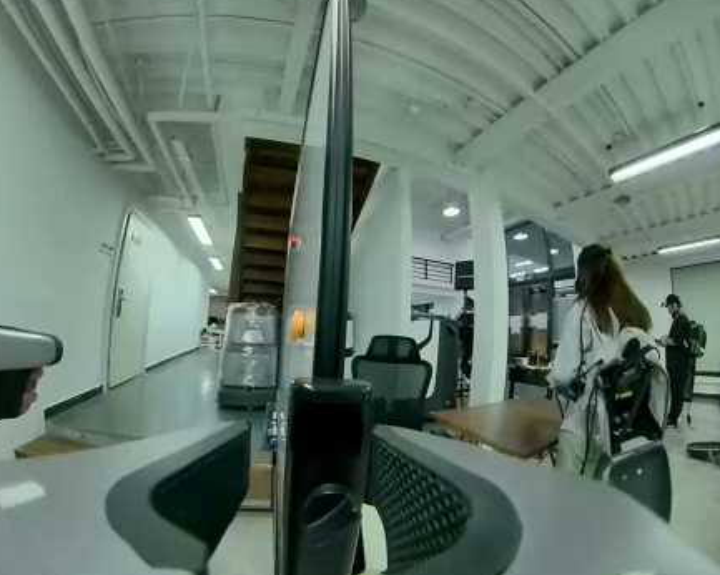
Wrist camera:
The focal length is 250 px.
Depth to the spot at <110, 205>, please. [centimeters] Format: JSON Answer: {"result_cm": 166.5}
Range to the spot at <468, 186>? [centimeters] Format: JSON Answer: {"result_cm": 246.6}
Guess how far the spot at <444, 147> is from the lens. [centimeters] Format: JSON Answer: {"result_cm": 223.9}
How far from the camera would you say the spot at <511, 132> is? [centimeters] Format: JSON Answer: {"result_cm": 173.3}
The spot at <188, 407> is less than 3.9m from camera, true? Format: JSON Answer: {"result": true}
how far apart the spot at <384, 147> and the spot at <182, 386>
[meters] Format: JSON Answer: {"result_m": 3.340}
